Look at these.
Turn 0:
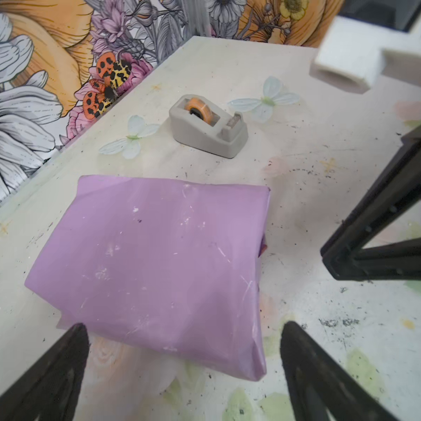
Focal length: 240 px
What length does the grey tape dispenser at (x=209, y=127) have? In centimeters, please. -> 12 cm
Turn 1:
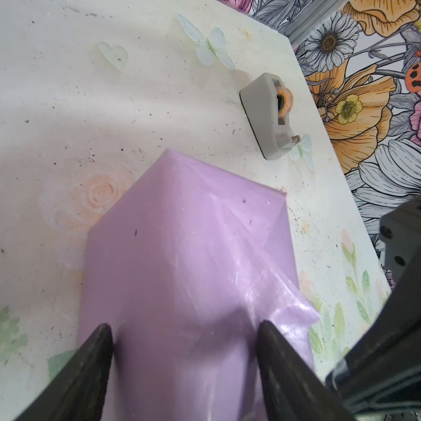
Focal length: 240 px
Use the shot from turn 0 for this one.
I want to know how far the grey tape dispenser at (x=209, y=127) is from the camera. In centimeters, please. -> 34 cm
